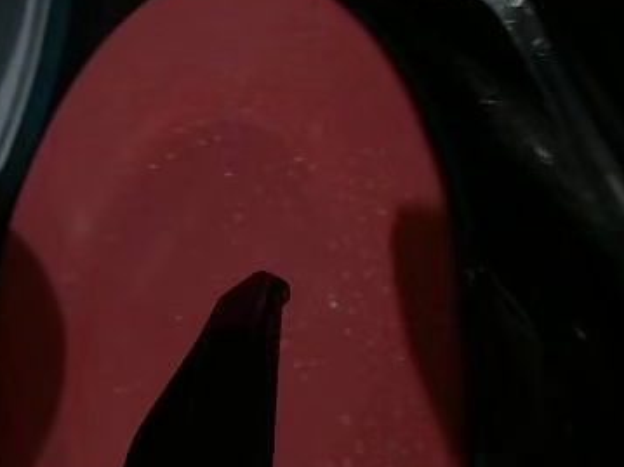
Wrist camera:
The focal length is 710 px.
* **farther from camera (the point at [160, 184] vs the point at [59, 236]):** point at [59, 236]
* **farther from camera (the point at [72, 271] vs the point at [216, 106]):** point at [72, 271]
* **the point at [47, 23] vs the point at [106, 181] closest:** point at [106, 181]
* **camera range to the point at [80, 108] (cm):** 25.1
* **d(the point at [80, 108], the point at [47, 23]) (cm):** 7.0
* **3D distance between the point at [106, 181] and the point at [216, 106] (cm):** 6.7
